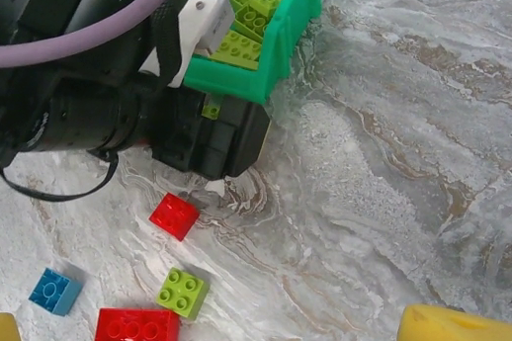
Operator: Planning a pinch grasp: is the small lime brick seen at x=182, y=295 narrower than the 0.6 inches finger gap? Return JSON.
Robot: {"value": false}
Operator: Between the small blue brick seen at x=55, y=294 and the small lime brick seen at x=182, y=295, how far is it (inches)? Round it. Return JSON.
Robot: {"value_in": 5}
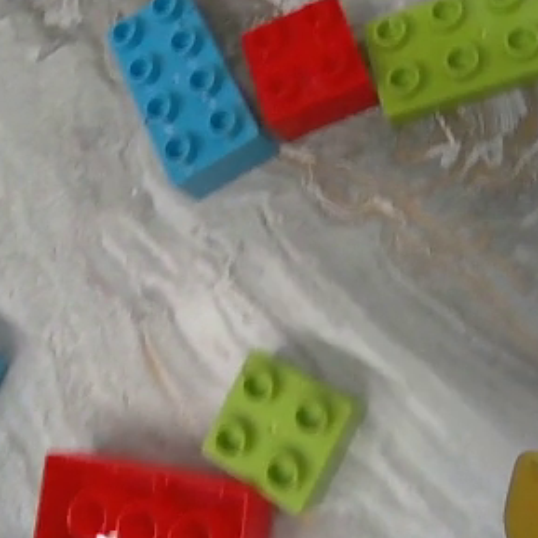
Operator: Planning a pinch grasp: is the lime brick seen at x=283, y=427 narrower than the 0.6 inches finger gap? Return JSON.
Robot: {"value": false}
